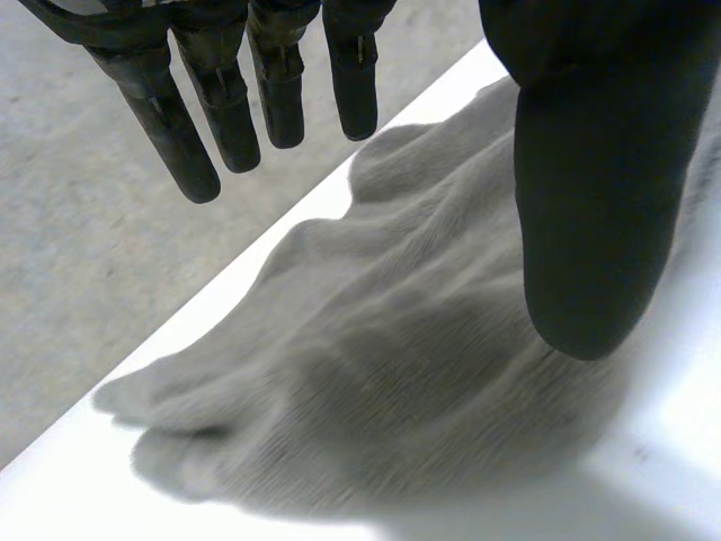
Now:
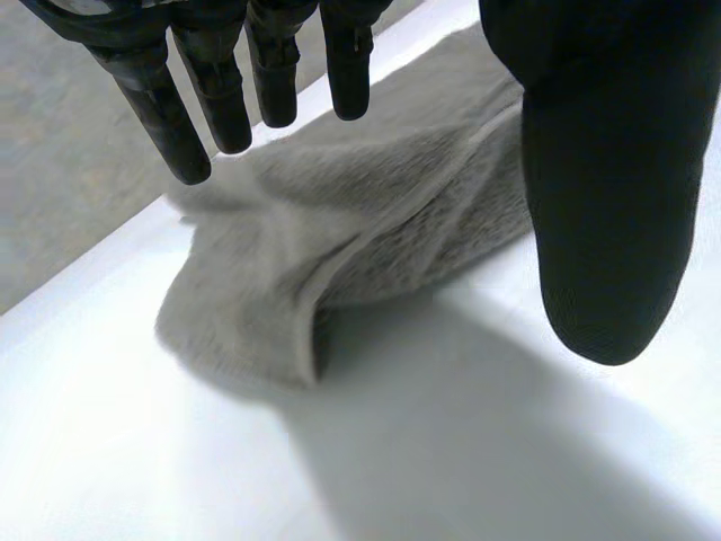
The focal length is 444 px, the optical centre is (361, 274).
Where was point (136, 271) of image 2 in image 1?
[112, 431]
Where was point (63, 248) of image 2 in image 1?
[54, 402]
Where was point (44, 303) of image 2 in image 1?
[30, 466]
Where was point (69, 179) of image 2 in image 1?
[58, 338]
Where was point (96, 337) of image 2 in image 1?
[64, 514]
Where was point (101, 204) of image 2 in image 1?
[90, 356]
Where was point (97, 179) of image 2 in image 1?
[85, 334]
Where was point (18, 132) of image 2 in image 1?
[11, 303]
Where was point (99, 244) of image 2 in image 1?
[88, 394]
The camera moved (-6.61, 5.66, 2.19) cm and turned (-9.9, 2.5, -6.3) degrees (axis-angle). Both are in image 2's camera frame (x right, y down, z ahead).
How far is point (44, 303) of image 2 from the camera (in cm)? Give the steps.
In image 1: (30, 466)
Lens distortion: small
With the camera's turn undone = (30, 466) rotated by (9.9, -2.5, 6.3) degrees = (2, 349)
Parallax in y = 349 − 303 = 46 px
Pixels from centre = 349 − 274 = 75 px
Depth = (focal length × move down − pixels from centre × move ahead) / parallax = (444 × 5.66 − 75 × 2.19) / 46 = (2513.04 − 164.25) / 46 = 2348.79 / 46 = 51.1 cm
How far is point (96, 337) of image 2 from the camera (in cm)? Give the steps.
In image 1: (64, 514)
Lens distortion: small
With the camera's turn undone = (64, 514) rotated by (9.9, -2.5, 6.3) degrees = (37, 396)
Parallax in x = 37 − 96 = -59 px
Pixels from centre = 37 − 361 = -324 px
Depth = (focal length × move right − pixels from centre × move ahead) / parallax = (444 × (-6.61) − (-324) × 2.19) / (-59) = (-2934.84 − (-709.56)) / (-59) = -2225.28 / (-59) = 37.7 cm
